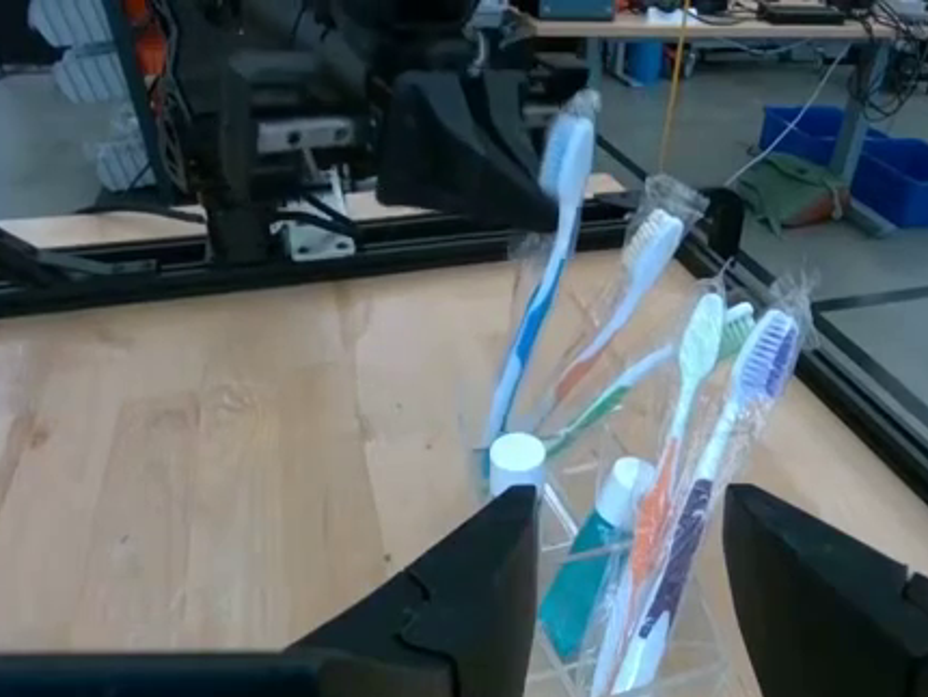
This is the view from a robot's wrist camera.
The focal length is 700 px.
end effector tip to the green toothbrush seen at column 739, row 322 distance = 172 millimetres
